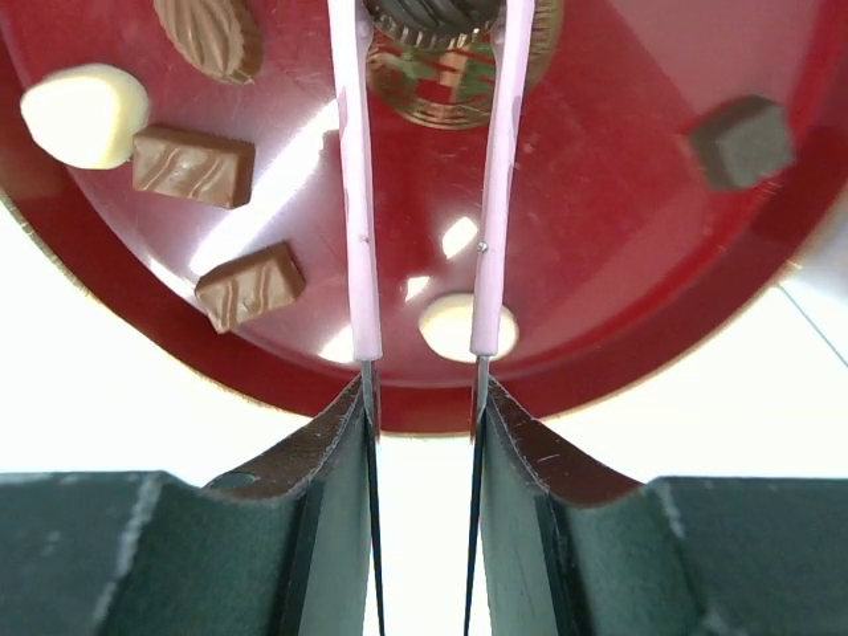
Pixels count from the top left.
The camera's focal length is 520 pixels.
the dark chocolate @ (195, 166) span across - 0.02 m
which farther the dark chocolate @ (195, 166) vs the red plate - the red plate
